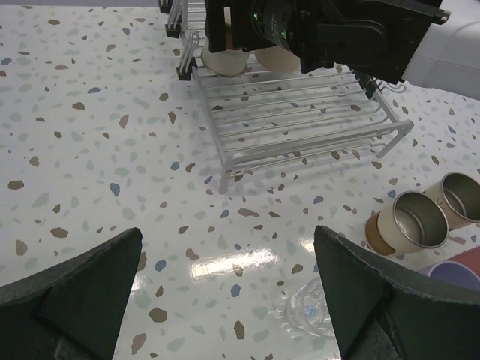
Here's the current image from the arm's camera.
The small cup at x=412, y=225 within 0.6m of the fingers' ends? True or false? True.
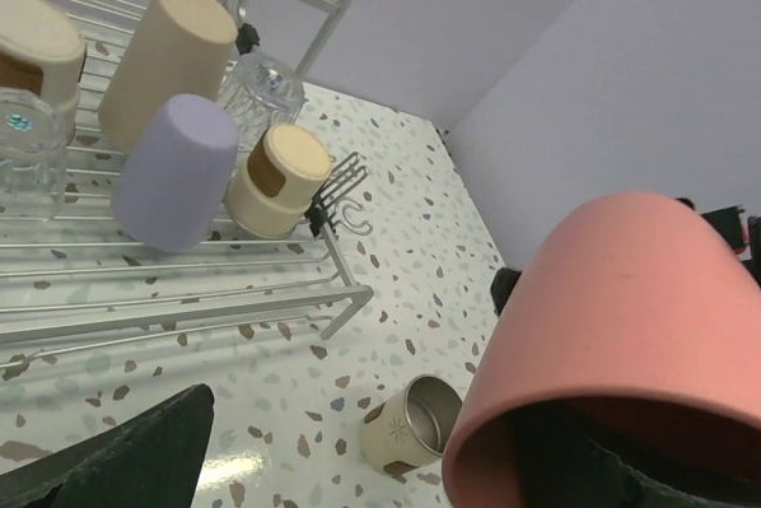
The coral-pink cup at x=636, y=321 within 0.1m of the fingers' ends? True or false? True.
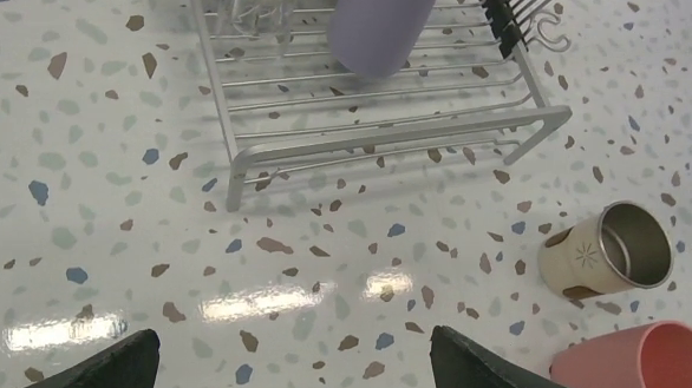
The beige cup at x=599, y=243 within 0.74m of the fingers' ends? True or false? True.
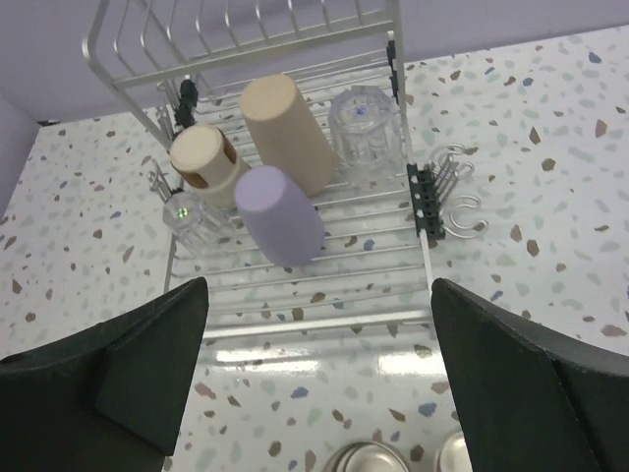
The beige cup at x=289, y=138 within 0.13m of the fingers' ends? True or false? False.
